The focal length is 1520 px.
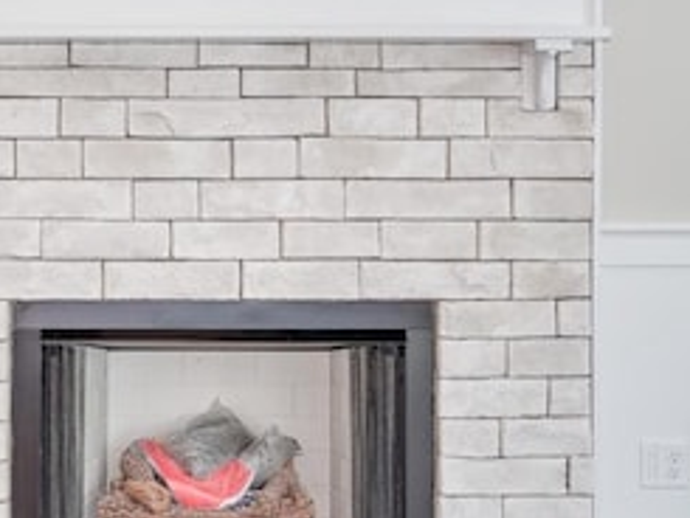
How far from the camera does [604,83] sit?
3.47 meters

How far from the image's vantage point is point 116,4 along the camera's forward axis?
3357mm

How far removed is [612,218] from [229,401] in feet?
3.32

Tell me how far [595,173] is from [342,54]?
24.8 inches

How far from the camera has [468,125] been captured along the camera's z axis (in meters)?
3.46

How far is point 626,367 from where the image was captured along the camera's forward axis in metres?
3.50

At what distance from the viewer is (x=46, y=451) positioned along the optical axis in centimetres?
342

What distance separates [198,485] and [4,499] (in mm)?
475

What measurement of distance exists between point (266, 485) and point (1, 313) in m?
0.77

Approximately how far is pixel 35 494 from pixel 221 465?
0.47 meters

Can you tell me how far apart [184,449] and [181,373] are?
0.18 m

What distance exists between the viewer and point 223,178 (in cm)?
341

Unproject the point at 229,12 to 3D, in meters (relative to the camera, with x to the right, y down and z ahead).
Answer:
(-0.26, -0.55, 3.37)

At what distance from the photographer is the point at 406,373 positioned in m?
3.48

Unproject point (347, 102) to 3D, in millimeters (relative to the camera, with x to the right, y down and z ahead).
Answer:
(5, -353, 3425)

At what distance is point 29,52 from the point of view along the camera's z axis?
3.36 meters

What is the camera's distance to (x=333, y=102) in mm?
3423

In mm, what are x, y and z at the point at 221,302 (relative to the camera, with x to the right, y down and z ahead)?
(-281, 99, 3426)
